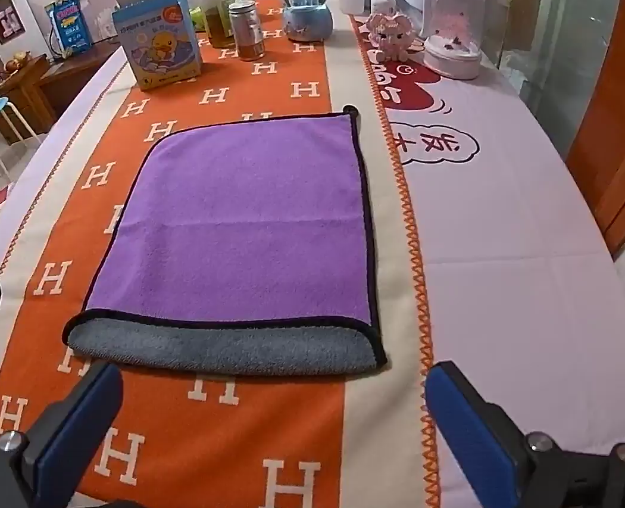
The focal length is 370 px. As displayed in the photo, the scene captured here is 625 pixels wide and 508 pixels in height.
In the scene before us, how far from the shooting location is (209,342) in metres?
0.296

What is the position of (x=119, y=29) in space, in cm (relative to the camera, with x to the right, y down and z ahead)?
(-32.3, -39.5, 47.7)

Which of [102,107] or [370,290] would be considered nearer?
[370,290]

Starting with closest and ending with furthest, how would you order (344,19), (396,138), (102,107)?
(396,138), (102,107), (344,19)

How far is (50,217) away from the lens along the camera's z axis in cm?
41.8

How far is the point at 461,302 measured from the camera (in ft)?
1.048

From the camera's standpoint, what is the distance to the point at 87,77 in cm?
184.7

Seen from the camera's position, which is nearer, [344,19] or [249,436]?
[249,436]

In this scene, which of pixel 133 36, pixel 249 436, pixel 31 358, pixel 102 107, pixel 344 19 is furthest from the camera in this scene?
pixel 344 19

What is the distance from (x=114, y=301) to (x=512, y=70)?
963 millimetres

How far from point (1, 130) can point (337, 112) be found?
2.832 meters

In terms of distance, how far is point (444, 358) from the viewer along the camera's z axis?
0.953 feet

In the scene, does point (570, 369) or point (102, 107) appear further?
point (102, 107)

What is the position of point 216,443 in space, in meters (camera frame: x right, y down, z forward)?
(-0.074, 0.152, 0.257)

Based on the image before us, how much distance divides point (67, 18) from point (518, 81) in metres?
2.679

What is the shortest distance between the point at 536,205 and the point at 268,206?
32.3 cm

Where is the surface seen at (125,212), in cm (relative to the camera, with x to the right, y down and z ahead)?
(-22.7, -5.2, 40.0)

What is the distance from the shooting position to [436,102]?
0.508 m

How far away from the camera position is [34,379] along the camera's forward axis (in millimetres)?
284

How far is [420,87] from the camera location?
53.2 cm

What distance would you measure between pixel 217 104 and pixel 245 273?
32.9 cm

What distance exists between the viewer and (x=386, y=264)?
34.5 cm

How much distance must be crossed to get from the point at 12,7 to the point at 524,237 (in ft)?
10.367
